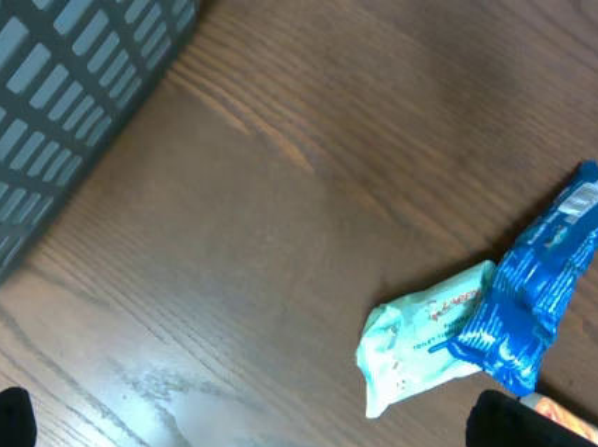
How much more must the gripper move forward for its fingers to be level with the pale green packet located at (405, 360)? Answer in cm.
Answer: Roughly 18.9cm
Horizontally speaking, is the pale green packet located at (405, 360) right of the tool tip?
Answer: Yes
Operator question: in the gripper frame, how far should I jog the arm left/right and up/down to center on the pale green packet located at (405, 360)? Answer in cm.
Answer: Right by 11.3cm / down by 14.0cm
